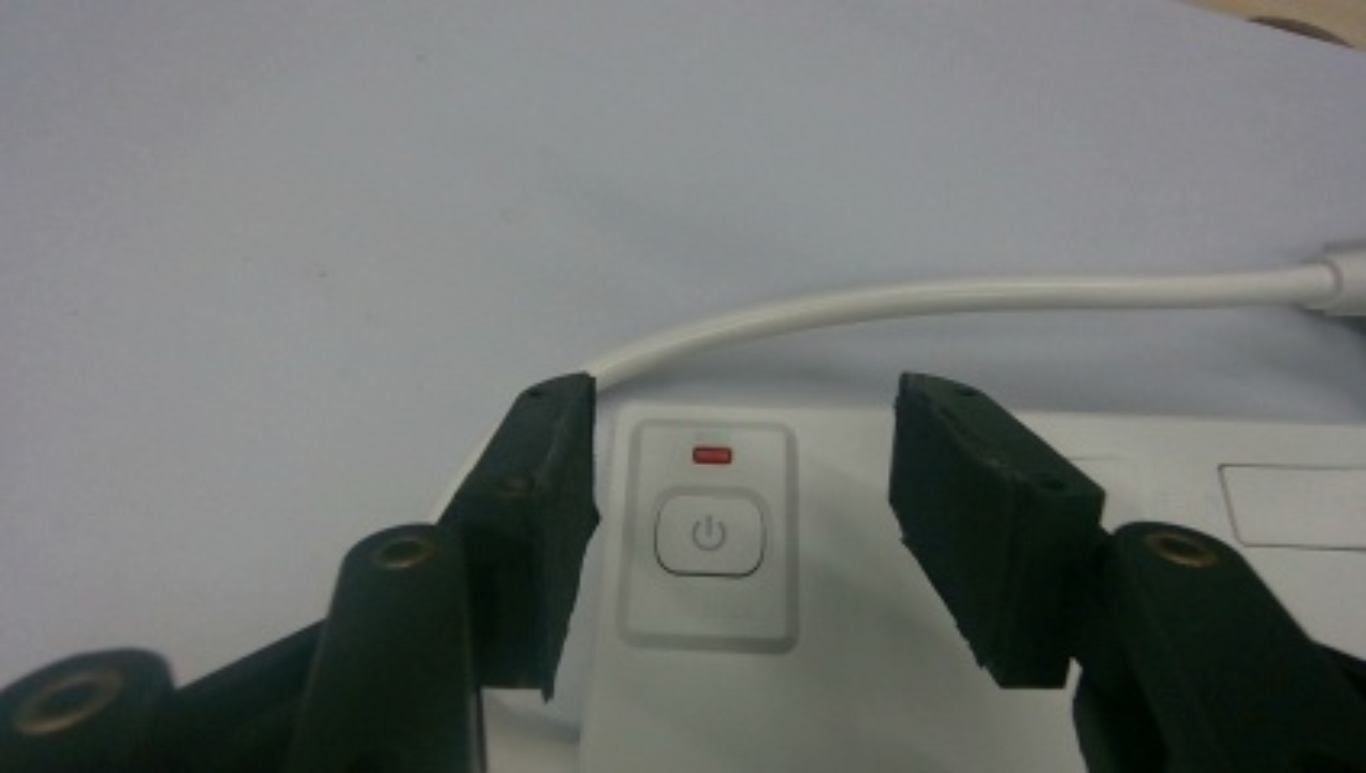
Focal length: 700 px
**How wide is the square white power button at pixel (710, 533) where the fingers would close on it?**
~1.7 centimeters

